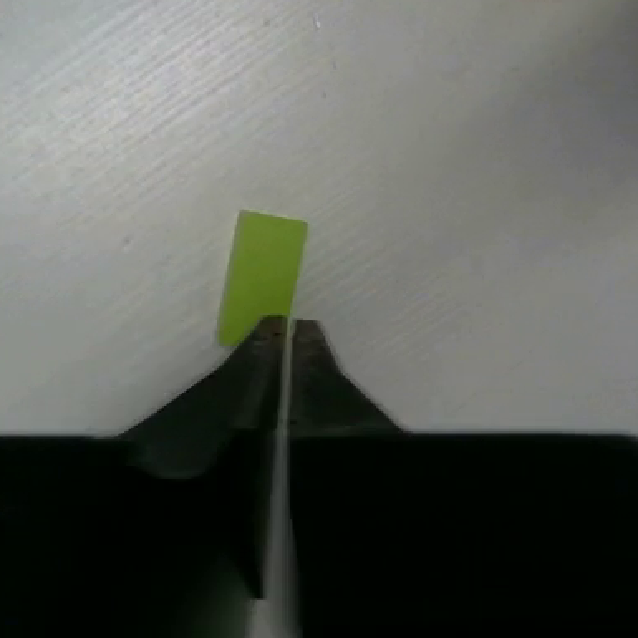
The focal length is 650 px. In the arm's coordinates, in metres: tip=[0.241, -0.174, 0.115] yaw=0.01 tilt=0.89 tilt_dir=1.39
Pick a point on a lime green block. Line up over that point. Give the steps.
Lime green block: pixel (269, 244)
Where the gripper would land: (240, 300)
Offset right in the picture ≈ 0.010 m
Offset up in the picture ≈ 0.020 m
Picture right, in the arm's axes = (cos(yaw), sin(yaw)) = (cos(0.01), sin(0.01)) = (1.000, 0.010)
Picture up, in the arm's axes = (-sin(yaw), cos(yaw)) = (-0.010, 1.000)
Move = offset right · picture right + offset up · picture up = 0.010 · (1.000, 0.010) + 0.020 · (-0.010, 1.000) = (0.010, 0.020) m
Target = tip + move = (0.241, -0.174) + (0.010, 0.020) = (0.251, -0.154) m
Distance to move = √(0.010² + 0.020²) = 0.022 m
Lined up before moving (within 0.02 m)? 0.022 ≥ 0.02, so no
